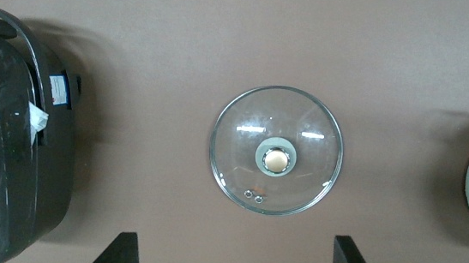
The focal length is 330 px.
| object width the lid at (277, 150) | 9.5 inches |
